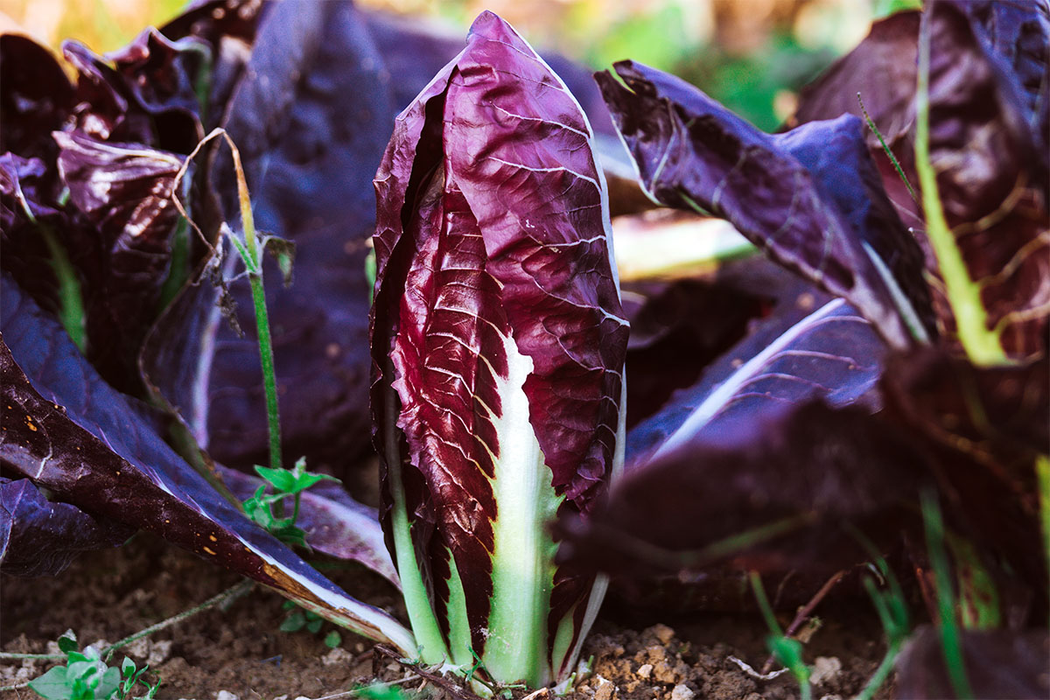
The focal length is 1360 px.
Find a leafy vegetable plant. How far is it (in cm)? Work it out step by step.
Location: (493, 359)
Endpoints: (487, 12), (498, 679)
Span in pixels = √((498 - 487)² + (679 - 12)²) = 667 px
Actual span ≈ 18.7 cm
Distance = focal length · actual span / span in pixels = 1360 · 18.7 / 667 = 38.1 cm
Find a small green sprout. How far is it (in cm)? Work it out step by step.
Location: (275, 500)
Endpoints: (272, 535), (299, 458)
Span in pixels = √((299 - 272)² + (535 - 458)²) = 82 px
Actual span ≈ 2.6 cm
Distance = focal length · actual span / span in pixels = 1360 · 2.6 / 82 = 43.1 cm
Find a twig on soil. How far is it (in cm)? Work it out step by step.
Location: (182, 615)
Endpoints: (59, 657), (253, 582)
Span in pixels = √((253 - 59)² + (657 - 582)²) = 208 px
Actual span ≈ 6.7 cm
Distance = focal length · actual span / span in pixels = 1360 · 6.7 / 208 = 43.8 cm
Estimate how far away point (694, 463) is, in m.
0.297
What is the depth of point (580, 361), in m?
0.373
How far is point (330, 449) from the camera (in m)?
0.554
